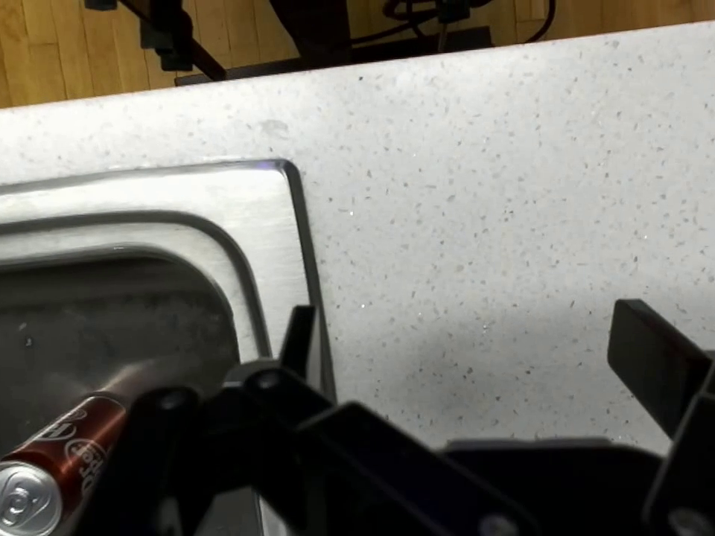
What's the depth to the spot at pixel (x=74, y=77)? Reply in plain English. I'd estimate 112.0 cm.
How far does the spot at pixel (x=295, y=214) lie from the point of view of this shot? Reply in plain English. Maybe 28.1 cm.
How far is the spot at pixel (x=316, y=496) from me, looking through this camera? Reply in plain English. Roughly 9.8 cm.
